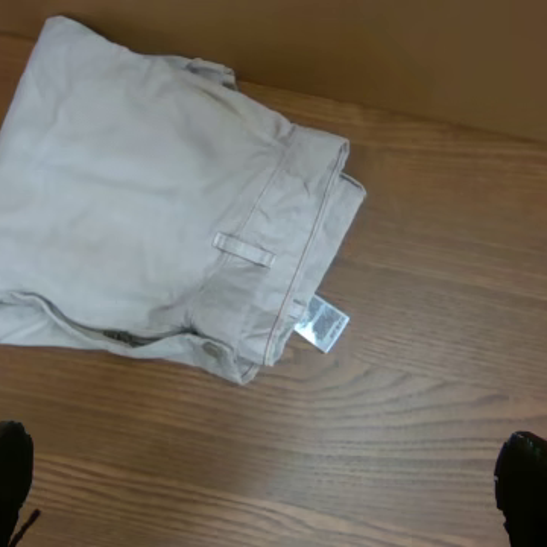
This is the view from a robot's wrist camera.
Q1. Between the small white label and the beige shorts @ x=163, y=207, which one is actually bigger?
A1. The beige shorts

Q2. When the small white label is moved to the beige shorts @ x=163, y=207, does it go right or left in the photo?
A2. Left

Q3. Using the beige shorts @ x=163, y=207 as the anchor, which vertical direction in the image is the small white label? Answer up or down.
A3. Down

